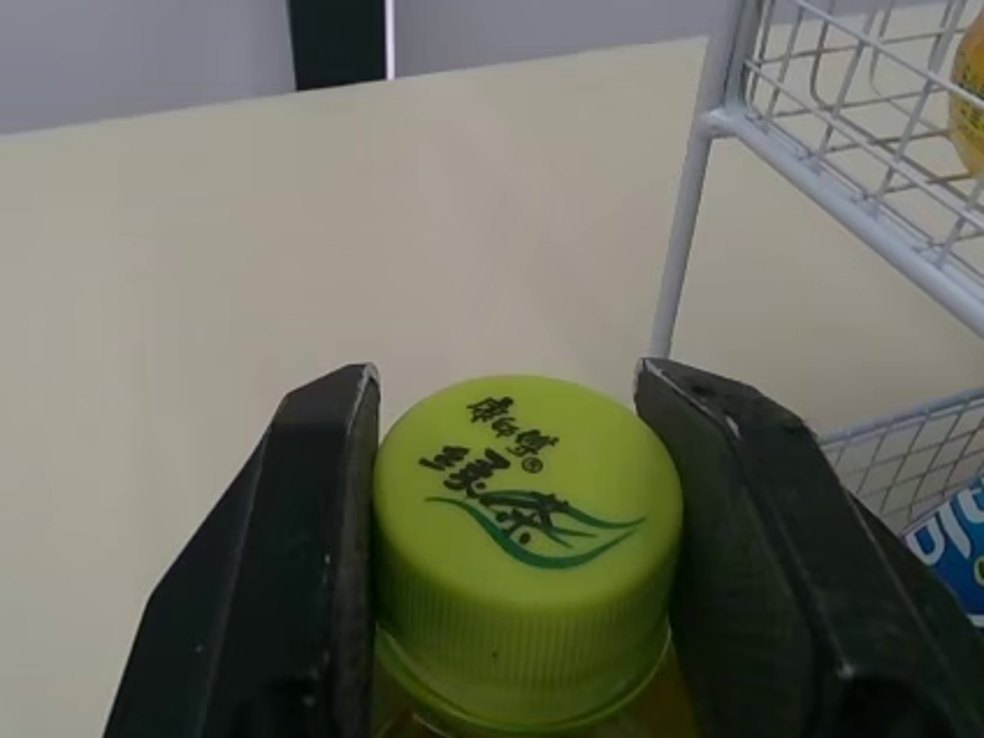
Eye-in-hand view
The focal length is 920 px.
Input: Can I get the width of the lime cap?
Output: ~26 mm
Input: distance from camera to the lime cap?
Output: ~81 mm
